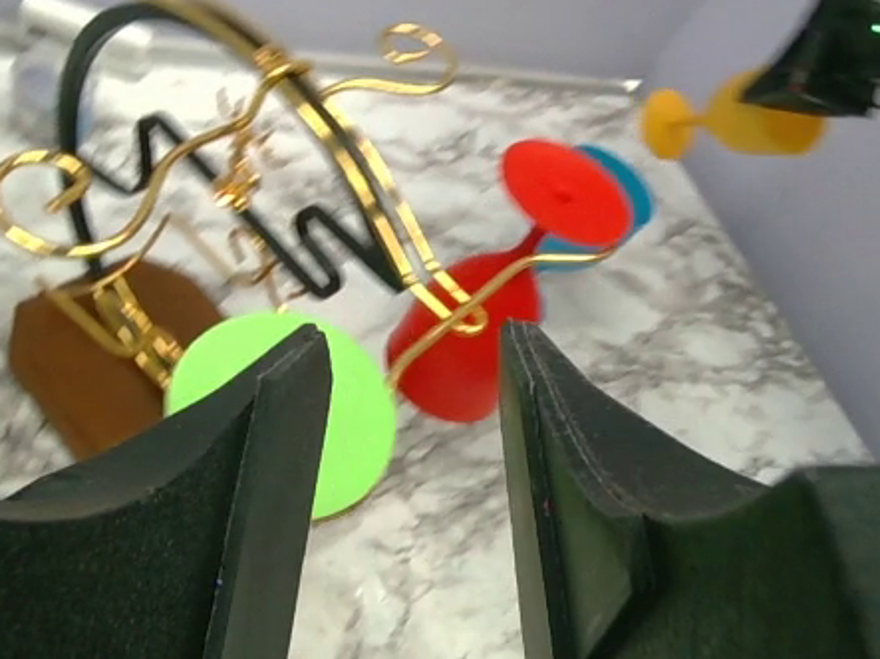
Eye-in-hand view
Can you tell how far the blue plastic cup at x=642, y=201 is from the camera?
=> 62.7 centimetres
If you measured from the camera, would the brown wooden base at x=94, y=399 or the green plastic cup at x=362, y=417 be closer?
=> the green plastic cup
